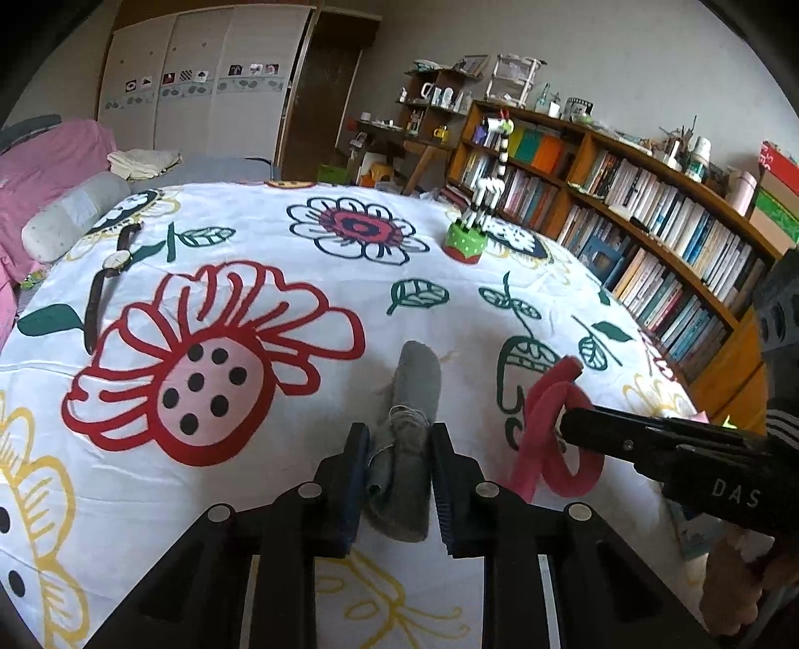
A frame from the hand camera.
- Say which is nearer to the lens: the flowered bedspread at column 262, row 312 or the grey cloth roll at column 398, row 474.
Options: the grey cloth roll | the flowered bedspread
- the grey cloth roll
